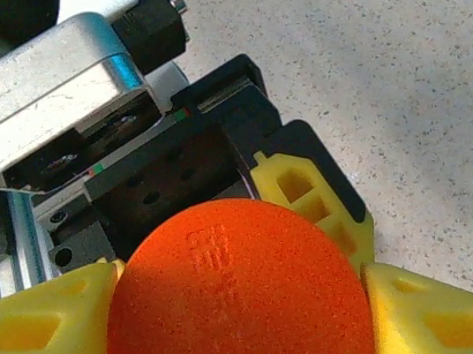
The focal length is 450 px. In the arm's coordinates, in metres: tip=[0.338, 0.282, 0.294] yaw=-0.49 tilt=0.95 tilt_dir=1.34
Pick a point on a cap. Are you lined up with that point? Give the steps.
Cap: at (238, 301)
Spot straight below the gripper: (240, 288)
Error right in the image ≈ 0.005 m
Error up in the image ≈ -0.003 m
Image right, in the arm's axes = (cos(yaw), sin(yaw)) = (cos(-0.49), sin(-0.49)) = (0.882, -0.471)
Image up, in the arm's axes = (-sin(yaw), cos(yaw)) = (0.471, 0.882)
Move = error right × image right + error up × image up = 0.005 × (0.882, -0.471) + (-0.003) × (0.471, 0.882) = (0.003, -0.005) m
Target = tip + move = (0.338, 0.282) + (0.003, -0.005) = (0.341, 0.277) m
Length of the move = √(0.003² + (-0.005)²) = 0.006 m
Lined up (within 0.02 m)? 0.006 < 0.02, so yes
